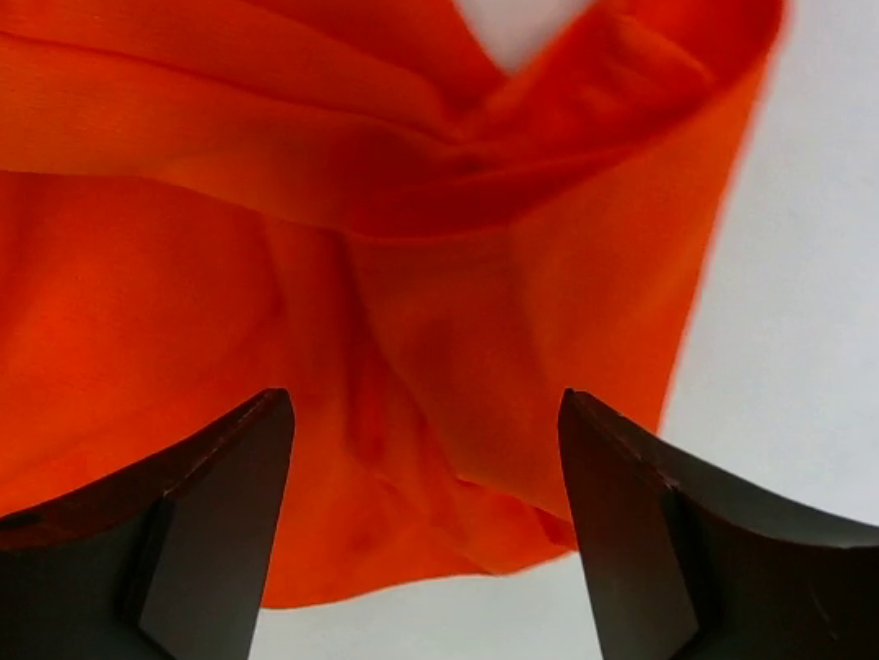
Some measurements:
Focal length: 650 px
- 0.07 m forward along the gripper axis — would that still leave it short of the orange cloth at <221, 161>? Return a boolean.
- False
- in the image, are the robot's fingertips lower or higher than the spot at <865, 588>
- Higher
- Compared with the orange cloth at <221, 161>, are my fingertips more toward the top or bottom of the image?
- Bottom
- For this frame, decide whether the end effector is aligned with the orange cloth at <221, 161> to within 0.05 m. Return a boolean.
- False
